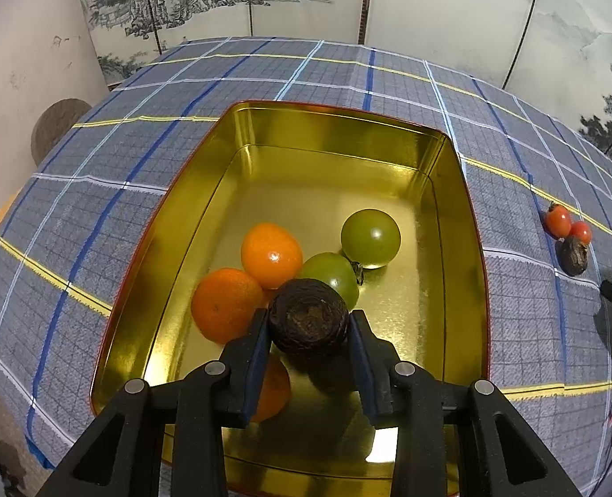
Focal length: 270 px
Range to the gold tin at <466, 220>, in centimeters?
~14.3 centimeters.
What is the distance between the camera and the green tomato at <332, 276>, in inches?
~5.2 inches.
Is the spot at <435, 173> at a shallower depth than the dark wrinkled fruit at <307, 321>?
No.
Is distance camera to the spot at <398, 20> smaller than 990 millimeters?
Yes.
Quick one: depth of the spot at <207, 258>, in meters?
~0.172 meters.
